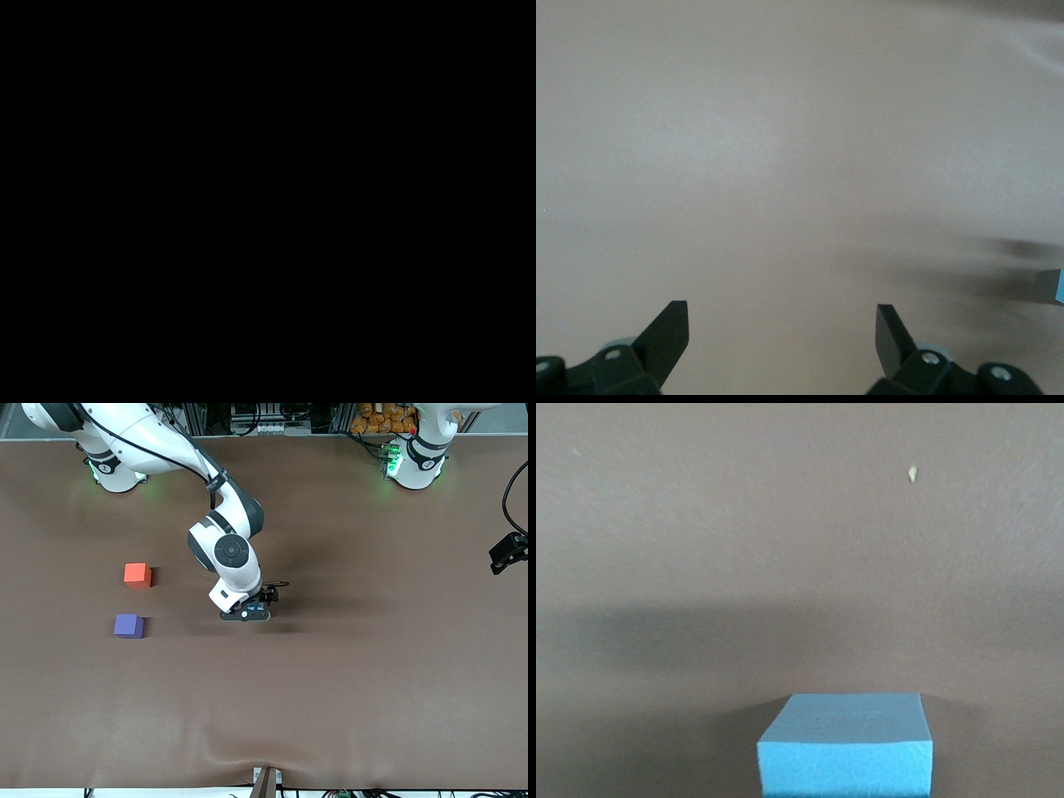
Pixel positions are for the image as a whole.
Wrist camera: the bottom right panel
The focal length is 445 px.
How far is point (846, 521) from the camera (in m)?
0.20
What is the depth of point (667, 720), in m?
0.22
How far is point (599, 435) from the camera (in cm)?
20.1
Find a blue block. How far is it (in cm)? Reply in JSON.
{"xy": [846, 762], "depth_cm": 14.1}
